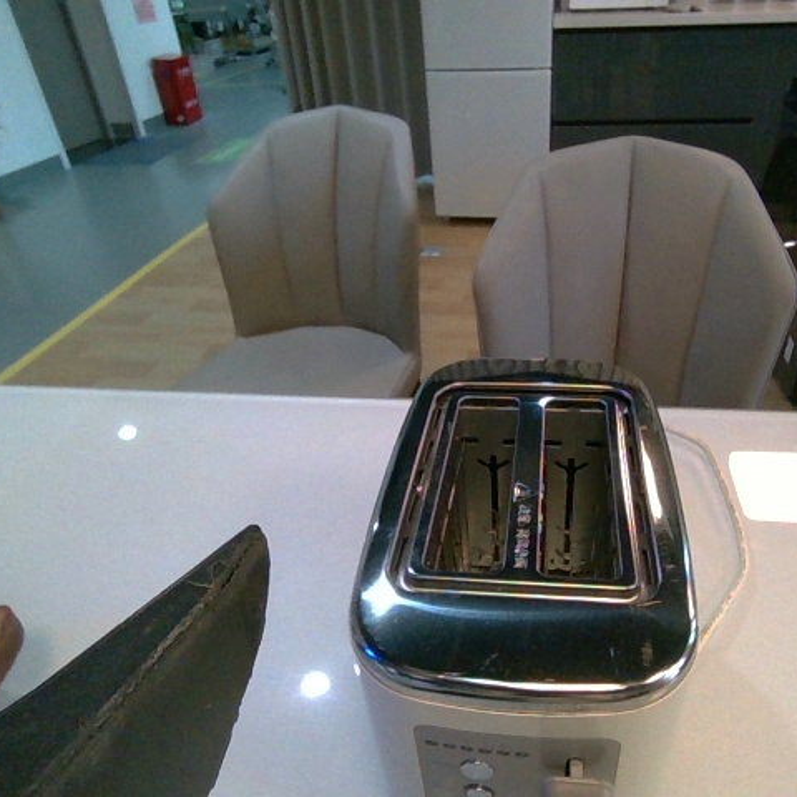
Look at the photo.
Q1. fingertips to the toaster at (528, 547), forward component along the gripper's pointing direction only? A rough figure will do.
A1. 16 centimeters

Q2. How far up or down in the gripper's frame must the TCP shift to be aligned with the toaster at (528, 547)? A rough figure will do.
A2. down by 14 centimeters

